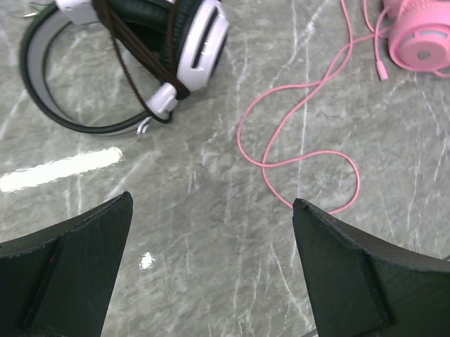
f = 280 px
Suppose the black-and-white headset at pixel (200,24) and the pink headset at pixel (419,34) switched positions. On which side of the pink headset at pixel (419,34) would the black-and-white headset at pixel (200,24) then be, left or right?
Right.
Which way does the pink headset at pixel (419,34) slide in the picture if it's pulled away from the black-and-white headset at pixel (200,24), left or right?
Right.
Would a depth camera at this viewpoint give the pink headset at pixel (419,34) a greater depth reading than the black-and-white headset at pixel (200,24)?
Yes.
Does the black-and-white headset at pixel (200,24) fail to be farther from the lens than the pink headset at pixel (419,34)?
Yes.
